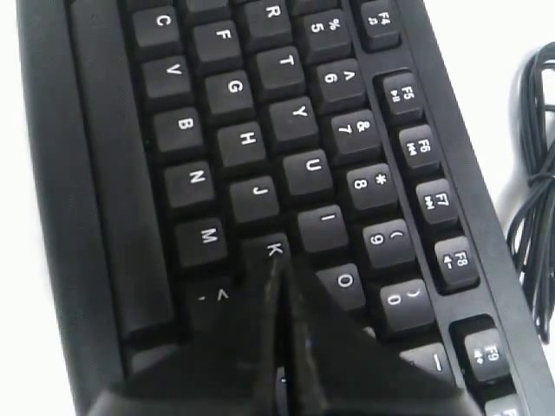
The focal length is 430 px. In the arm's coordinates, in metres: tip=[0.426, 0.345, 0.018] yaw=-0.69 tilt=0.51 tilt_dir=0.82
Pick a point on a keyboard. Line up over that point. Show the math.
Keyboard: at (212, 136)
Spot straight below the gripper: (280, 307)
Error right in the image ≈ -0.022 m
Error up in the image ≈ 0.053 m
Image right, in the arm's axes = (cos(yaw), sin(yaw)) = (cos(-0.69), sin(-0.69)) = (0.771, -0.637)
Image up, in the arm's axes = (-sin(yaw), cos(yaw)) = (0.637, 0.771)
Move = error right × image right + error up × image up = -0.022 × (0.771, -0.637) + 0.053 × (0.637, 0.771) = (0.017, 0.055) m
New position = tip + move = (0.426, 0.345) + (0.017, 0.055) = (0.443, 0.400) m
Distance to move = √(0.017² + 0.055²) = 0.058 m
Lined up before moving (within 0.02 m)? 0.058 ≥ 0.02, so no
